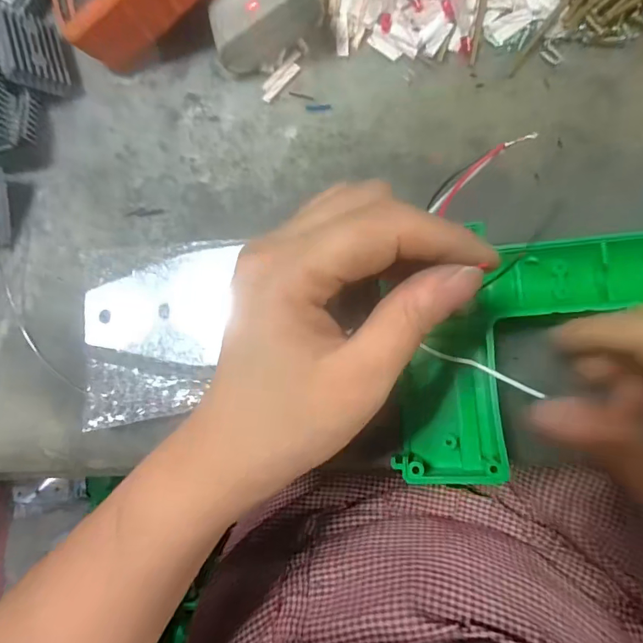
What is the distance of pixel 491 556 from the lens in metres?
0.312

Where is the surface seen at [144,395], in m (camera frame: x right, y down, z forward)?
(-0.094, 0.039, 0.233)

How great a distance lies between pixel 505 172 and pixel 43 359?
10.88 inches

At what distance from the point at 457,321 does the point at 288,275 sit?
11.6cm

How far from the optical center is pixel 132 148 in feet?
0.864

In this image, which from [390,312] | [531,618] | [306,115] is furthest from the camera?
[531,618]

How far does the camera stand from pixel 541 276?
0.674 feet

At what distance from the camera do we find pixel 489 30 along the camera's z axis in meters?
0.245

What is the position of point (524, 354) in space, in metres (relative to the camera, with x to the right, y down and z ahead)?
(0.103, 0.017, 0.222)

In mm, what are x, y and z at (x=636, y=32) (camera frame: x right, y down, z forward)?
(169, -155, 234)

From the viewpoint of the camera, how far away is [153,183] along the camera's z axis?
258mm

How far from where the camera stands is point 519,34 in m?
0.242

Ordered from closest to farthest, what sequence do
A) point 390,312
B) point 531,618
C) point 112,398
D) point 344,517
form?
point 390,312, point 112,398, point 531,618, point 344,517

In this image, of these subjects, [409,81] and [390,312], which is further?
[409,81]

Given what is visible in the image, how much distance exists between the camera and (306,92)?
0.837 feet

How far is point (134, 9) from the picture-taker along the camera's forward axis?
0.233 m

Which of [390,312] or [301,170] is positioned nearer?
[390,312]

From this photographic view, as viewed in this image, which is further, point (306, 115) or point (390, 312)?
point (306, 115)

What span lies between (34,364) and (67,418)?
0.037 m

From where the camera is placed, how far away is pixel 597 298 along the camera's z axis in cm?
19.5

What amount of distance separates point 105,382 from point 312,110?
190 millimetres

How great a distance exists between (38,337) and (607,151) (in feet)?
1.079

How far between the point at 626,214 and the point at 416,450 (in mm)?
164
